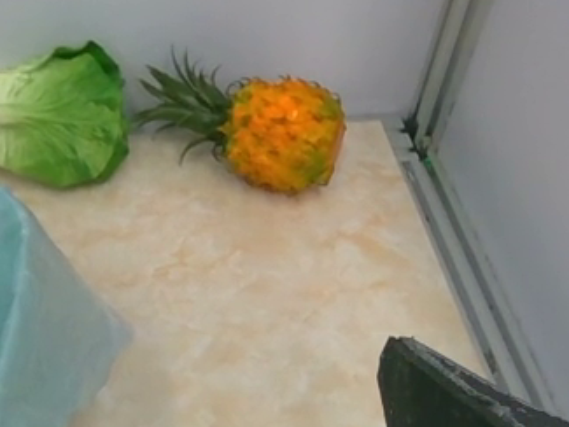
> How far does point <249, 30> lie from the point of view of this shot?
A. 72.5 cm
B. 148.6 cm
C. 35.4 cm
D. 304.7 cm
A
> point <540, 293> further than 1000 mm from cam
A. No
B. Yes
A
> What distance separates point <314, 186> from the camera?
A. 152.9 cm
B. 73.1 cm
B
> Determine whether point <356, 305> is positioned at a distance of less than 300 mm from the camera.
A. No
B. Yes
A
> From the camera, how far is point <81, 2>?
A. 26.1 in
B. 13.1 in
A
